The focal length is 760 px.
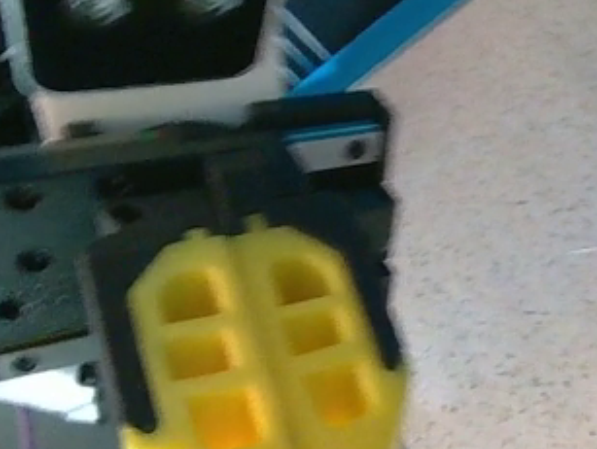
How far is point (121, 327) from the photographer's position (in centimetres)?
13.4

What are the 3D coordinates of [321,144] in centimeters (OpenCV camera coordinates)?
(0.6, -1.9, 17.9)

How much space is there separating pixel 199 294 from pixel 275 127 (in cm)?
5.2

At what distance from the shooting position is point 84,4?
0.126 meters

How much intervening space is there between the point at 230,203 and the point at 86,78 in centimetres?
3.4

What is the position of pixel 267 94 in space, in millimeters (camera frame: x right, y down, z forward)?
(-6, -28, 168)

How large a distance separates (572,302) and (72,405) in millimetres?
277

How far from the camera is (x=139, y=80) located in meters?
0.146

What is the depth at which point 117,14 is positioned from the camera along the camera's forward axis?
0.129m

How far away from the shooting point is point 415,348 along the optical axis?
1.566 ft

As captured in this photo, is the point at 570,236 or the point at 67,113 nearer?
the point at 67,113

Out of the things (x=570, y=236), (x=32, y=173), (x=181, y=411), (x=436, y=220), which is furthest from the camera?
(x=436, y=220)

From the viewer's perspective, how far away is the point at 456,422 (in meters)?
0.433

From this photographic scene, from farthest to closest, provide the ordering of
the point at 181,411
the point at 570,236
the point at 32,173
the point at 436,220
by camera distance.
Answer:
1. the point at 436,220
2. the point at 570,236
3. the point at 32,173
4. the point at 181,411

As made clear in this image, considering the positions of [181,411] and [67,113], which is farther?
[67,113]

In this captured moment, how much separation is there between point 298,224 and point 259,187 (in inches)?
0.45

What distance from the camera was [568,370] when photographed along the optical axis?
0.403 meters

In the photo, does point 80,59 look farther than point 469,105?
No

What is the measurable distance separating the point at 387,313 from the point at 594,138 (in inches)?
14.60

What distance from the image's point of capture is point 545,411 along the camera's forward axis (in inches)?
15.77

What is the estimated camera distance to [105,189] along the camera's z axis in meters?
0.155

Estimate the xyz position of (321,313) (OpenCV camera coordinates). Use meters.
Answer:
(0.005, 0.016, 0.141)

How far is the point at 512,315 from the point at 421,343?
2.52 inches
